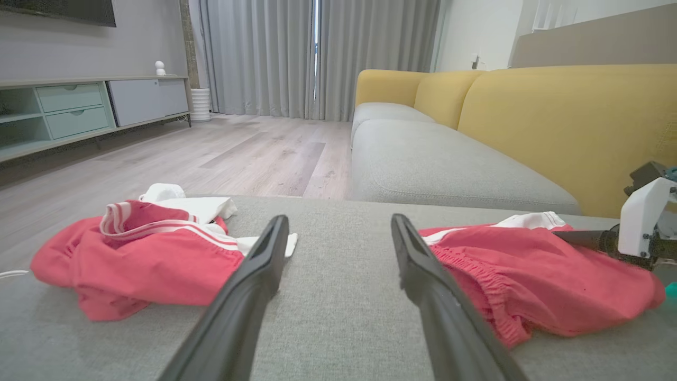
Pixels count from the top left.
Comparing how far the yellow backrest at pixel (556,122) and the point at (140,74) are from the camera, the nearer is the yellow backrest at pixel (556,122).
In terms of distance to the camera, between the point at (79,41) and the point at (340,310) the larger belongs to the point at (79,41).
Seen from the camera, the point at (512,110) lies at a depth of three feet.
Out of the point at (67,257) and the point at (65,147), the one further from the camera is the point at (65,147).
